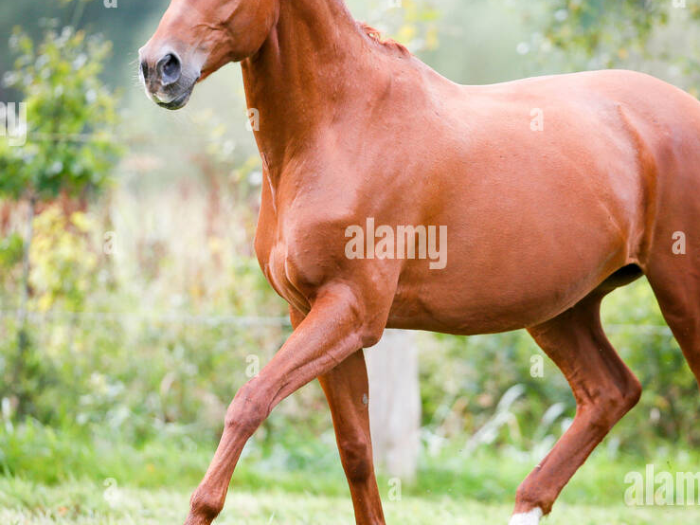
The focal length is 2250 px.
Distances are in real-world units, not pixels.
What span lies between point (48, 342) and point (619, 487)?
3.96m

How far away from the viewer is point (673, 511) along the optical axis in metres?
14.3

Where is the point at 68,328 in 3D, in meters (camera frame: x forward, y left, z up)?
(15.45, 1.92, -0.45)

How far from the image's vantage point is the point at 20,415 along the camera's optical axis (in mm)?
14638

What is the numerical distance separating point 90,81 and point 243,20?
8303 millimetres

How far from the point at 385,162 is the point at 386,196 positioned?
0.15m

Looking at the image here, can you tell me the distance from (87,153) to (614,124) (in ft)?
21.0

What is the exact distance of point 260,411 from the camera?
7.59 meters

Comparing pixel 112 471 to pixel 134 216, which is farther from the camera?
pixel 134 216

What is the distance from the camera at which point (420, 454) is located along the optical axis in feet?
48.6

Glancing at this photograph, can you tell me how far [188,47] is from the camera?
24.0 ft

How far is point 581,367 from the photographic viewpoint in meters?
10.3

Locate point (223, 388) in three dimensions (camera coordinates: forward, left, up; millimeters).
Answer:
(15872, 893, -883)

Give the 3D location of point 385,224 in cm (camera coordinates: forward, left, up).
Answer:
(819, -13, 14)

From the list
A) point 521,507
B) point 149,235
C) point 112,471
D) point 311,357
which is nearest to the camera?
point 311,357

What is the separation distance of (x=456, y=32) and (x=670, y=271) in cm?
719

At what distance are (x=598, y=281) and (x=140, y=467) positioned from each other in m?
4.70

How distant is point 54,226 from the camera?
15.8 m

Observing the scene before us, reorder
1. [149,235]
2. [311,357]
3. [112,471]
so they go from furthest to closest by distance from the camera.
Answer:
[149,235] > [112,471] > [311,357]

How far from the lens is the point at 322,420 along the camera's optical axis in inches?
627

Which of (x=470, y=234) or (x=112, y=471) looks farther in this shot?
(x=112, y=471)

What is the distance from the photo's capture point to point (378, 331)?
8.18 meters
